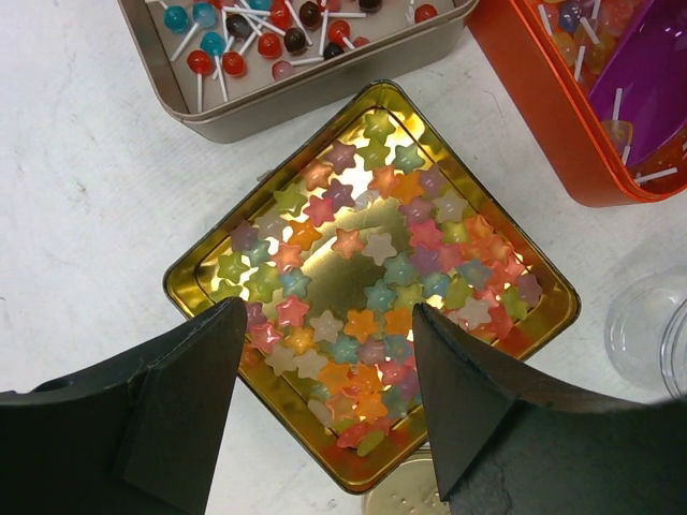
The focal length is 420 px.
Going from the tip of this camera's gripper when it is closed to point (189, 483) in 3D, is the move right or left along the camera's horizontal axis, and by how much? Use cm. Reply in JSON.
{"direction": "left", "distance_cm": 3.1}

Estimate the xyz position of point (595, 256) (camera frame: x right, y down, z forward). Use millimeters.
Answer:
(168, -4, 276)

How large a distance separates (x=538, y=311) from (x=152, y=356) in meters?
0.241

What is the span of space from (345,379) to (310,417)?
0.032 meters

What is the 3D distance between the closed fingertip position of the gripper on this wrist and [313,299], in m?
0.128

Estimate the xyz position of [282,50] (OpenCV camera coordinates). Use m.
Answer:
(-0.037, -0.136, 0.269)

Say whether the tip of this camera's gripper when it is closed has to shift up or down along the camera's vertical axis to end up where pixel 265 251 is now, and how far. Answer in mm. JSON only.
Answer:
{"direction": "up", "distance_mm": 24}

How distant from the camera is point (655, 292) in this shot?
0.901 feet

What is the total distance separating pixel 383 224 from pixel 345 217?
0.025 metres

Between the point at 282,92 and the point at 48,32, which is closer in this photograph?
the point at 282,92

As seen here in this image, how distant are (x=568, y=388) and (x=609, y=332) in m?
0.245

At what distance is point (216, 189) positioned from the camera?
280 mm

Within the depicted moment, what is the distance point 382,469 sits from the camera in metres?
0.245

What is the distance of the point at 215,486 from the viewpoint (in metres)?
0.294

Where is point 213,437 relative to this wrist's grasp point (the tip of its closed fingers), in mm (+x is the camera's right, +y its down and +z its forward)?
(-30, 31, -34)

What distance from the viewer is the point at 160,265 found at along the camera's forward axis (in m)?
0.284

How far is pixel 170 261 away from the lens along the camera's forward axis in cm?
28.4

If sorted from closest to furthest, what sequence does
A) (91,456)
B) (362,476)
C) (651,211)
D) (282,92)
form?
(91,456) < (282,92) < (362,476) < (651,211)

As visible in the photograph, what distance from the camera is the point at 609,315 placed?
0.278 metres

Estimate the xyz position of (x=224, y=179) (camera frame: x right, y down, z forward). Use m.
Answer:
(-0.077, -0.055, 0.279)

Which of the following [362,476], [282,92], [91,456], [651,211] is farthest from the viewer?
[651,211]

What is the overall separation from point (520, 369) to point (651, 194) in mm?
194

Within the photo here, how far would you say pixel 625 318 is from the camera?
277 millimetres

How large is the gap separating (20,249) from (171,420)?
0.274m

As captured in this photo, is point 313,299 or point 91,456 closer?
point 91,456

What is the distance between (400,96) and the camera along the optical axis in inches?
8.85
